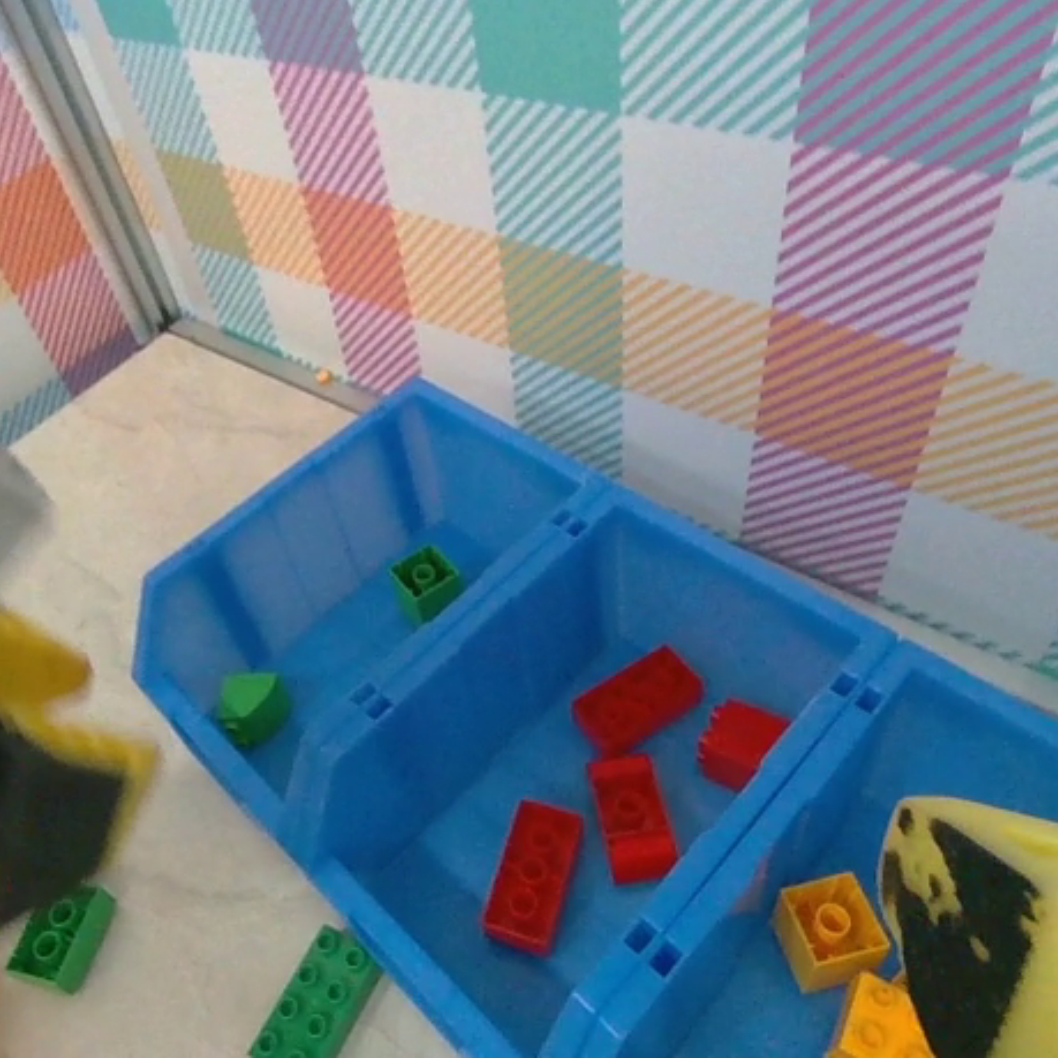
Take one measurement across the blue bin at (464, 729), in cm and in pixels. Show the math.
True size ≈ 24.3 cm
Opposite edges: (401, 985), (707, 535)
Size in pixels = √((707 − 401)² + (985 − 535)²) = 544 px
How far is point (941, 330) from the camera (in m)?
0.41
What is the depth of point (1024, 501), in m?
0.44
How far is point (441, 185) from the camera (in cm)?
56.2
